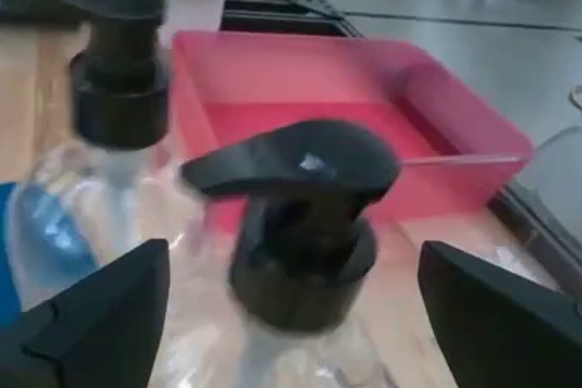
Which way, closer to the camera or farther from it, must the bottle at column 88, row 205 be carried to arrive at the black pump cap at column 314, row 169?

closer

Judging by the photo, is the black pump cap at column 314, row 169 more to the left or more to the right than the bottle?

right

